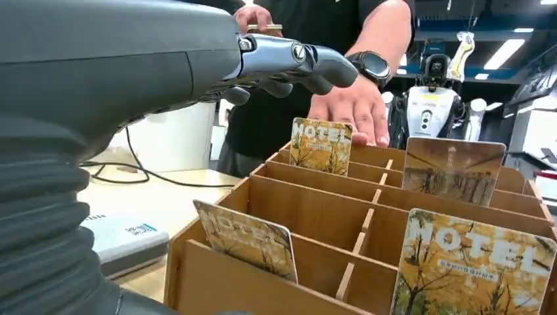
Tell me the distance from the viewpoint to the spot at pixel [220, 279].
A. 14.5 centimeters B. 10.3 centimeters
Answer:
A
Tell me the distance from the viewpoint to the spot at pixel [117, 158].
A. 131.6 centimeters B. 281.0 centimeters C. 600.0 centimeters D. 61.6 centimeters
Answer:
D
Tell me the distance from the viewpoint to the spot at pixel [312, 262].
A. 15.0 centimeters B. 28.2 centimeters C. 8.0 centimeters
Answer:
A
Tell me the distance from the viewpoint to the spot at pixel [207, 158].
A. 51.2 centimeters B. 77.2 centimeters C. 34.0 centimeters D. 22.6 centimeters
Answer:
B
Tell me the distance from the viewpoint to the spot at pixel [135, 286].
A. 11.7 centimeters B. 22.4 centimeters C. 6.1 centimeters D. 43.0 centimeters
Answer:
B
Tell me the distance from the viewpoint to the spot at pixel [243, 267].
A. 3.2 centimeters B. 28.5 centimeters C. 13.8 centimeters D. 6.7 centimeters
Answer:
C
